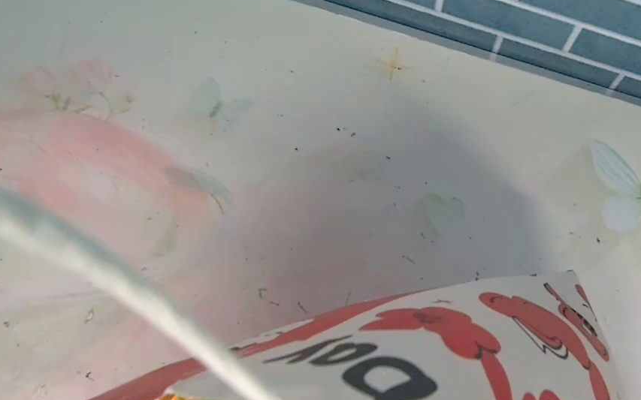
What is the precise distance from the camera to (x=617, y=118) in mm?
428

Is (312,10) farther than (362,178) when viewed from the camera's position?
Yes

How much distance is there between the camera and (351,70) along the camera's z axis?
45.8cm

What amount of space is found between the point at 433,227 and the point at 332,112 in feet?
0.41

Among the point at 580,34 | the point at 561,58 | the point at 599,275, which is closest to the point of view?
the point at 599,275

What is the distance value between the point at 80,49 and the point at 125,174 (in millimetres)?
111

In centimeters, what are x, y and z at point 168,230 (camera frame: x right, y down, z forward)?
(-10.2, 2.2, 41.5)

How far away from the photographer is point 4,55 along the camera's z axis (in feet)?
1.55

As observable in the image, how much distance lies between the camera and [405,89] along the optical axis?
1.473ft

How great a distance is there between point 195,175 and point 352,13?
202mm

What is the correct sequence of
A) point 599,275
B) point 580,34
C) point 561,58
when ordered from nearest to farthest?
1. point 599,275
2. point 580,34
3. point 561,58

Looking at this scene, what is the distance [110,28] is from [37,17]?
52mm

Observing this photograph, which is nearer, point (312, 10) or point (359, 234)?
point (359, 234)

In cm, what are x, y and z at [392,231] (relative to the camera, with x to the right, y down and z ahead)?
(6.0, 2.4, 40.3)

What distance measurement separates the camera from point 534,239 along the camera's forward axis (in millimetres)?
392

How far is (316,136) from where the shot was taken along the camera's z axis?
437mm

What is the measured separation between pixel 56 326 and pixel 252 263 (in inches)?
4.90

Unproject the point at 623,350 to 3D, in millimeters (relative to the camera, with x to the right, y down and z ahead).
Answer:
(238, 113, 354)

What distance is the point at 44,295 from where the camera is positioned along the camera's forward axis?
0.40 metres

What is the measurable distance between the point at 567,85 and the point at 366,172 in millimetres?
210

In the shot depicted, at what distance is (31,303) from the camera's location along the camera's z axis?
40.1 centimetres

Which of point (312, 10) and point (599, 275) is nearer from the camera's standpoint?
point (599, 275)

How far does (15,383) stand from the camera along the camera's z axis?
15.08 inches
